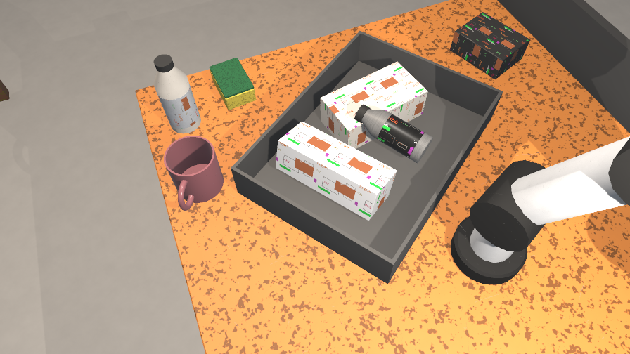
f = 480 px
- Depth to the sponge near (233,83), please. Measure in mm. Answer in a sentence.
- The sponge near (233,83) lies at roughly 926 millimetres from the camera.
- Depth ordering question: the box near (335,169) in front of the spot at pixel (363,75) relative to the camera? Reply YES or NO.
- YES
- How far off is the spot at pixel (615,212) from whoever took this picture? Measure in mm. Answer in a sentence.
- The spot at pixel (615,212) appears at a camera distance of 800 millimetres.
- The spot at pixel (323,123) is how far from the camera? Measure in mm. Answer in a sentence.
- In this image, the depth of the spot at pixel (323,123) is roughly 914 millimetres.
